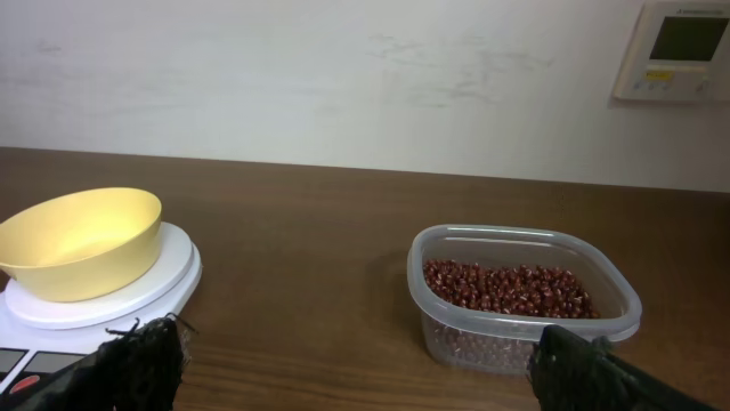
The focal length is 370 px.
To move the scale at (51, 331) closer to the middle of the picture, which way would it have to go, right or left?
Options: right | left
right
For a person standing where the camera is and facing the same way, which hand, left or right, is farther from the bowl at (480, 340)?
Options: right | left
left
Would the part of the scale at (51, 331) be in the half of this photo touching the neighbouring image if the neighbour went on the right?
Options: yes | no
no
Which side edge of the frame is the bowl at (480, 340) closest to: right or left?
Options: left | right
right
